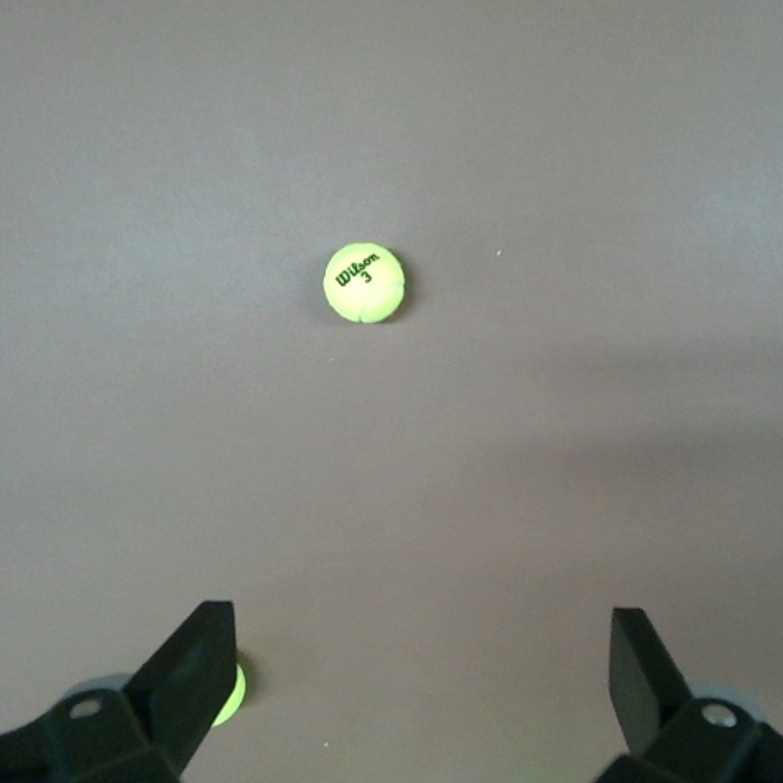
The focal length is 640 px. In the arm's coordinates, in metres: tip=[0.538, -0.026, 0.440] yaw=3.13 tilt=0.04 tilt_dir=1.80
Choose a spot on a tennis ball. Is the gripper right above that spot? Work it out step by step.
Tennis ball: at (366, 275)
Going straight down, the gripper lands at: (449, 409)
Error right in the picture ~ -0.065 m
Error up in the picture ~ 0.121 m
Picture right, in the arm's axes = (cos(yaw), sin(yaw)) = (cos(3.13), sin(3.13)) = (-1.000, 0.012)
Picture up, in the arm's axes = (-sin(yaw), cos(yaw)) = (-0.012, -1.000)
Move = error right * picture right + error up * picture up = -0.065 * (-1.000, 0.012) + 0.121 * (-0.012, -1.000) = (0.064, -0.122) m
New position = tip + move = (0.538, -0.026) + (0.064, -0.122) = (0.602, -0.148) m
Length of the move = sqrt(0.064**2 + (-0.122)**2) = 0.138 m
Lined up (within 0.02 m)? 0.138 >= 0.02, so no
